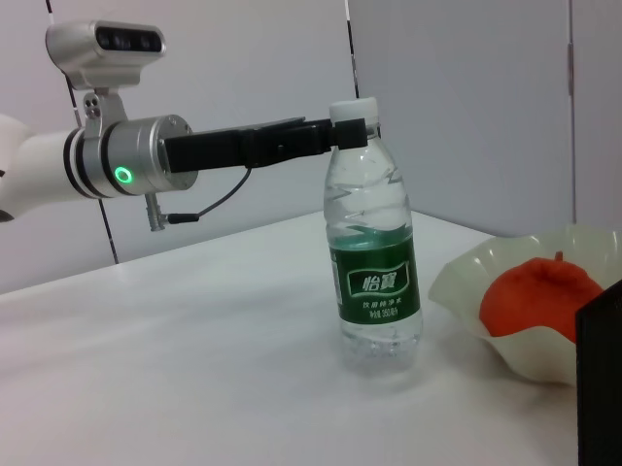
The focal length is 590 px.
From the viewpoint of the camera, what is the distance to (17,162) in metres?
0.449

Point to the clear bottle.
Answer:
(374, 263)

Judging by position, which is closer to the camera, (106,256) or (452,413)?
(452,413)

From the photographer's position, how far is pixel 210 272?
0.732 m

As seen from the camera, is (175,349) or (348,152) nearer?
(348,152)

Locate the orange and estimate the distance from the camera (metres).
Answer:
(539, 298), 0.407 metres

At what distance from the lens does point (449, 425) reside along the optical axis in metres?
0.379

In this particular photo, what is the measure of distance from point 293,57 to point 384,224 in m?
0.547

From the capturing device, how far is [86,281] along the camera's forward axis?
767 millimetres

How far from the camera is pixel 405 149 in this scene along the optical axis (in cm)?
83.6

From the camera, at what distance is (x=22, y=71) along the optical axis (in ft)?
2.454

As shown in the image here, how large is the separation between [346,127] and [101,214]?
0.550 m

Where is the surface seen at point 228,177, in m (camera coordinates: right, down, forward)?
(-0.132, -0.085, 0.876)

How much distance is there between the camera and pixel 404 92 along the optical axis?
0.802m

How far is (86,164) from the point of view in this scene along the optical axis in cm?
42.9

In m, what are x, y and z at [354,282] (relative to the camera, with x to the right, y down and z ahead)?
(0.025, 0.032, 0.398)

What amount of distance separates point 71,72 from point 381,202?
0.227 meters

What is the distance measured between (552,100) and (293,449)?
16.45 inches

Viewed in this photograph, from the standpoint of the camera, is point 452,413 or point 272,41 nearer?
point 452,413
